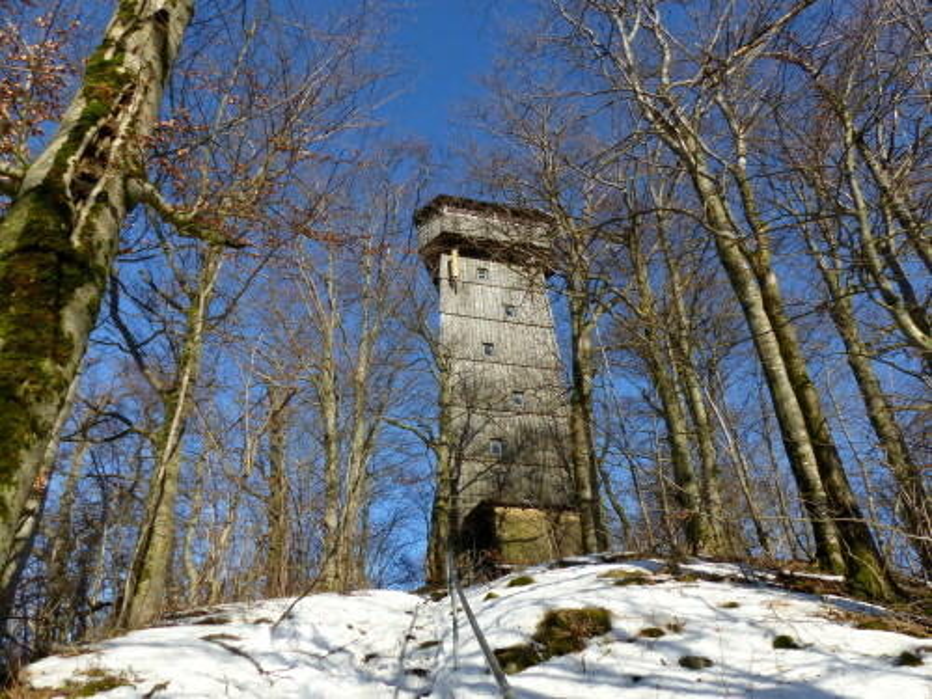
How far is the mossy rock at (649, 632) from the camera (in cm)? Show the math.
Edge pixels: (638, 632), (666, 632)
Real size ≈ 21.5 cm
Size in the image = 666 − 638 = 28 px
Focal length ≈ 620 px
Distance from the camera = focal length × real size / size in the image = 620 × 21.5 / 28 = 476.1 cm
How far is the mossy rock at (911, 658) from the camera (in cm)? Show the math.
Edge pixels: (895, 660), (923, 662)
Real size ≈ 17.3 cm
Size in the image = √((923 − 895)² + (662 − 660)²) = 28 px
Distance from the camera = focal length × real size / size in the image = 620 × 17.3 / 28 = 383.1 cm
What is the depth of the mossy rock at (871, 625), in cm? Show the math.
Edge pixels: (855, 624), (891, 627)
Real size ≈ 25.0 cm
Size in the image = √((891 − 855)² + (627 − 624)²) = 36 px
Distance from the camera = focal length × real size / size in the image = 620 × 25.0 / 36 = 430.6 cm
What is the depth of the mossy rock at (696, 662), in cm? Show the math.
Edge pixels: (678, 662), (712, 662)
Real size ≈ 23.7 cm
Size in the image = 712 − 678 = 34 px
Distance from the camera = focal length × real size / size in the image = 620 × 23.7 / 34 = 432.2 cm
